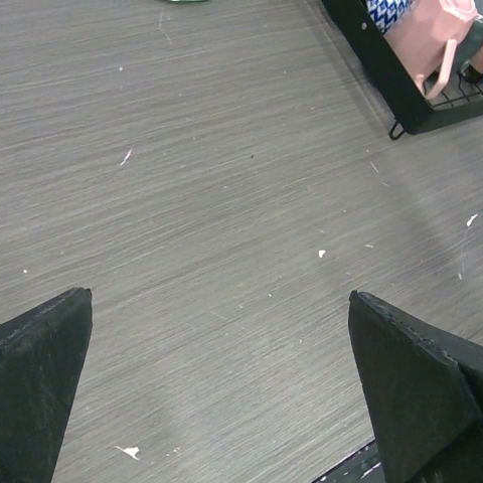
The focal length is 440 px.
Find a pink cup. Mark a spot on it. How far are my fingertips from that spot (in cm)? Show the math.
Where the fingertips would meet: pixel (218, 296), depth ≈ 14.9 cm
Pink cup: pixel (426, 35), depth ≈ 52.5 cm
Ahead = object depth − fingertip depth = 52.5 − 14.9 = 37.6 cm
Right of the fingertips ≈ 24.6 cm
Down from the fingertips ≈ -27.2 cm
Straight-line distance = √(ahead² + right² + down²) = √(37.6² + 24.6² + (-27.2)²) = 52.5 cm
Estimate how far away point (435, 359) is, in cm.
8.8
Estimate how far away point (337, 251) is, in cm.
49.5
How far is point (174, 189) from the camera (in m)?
0.472
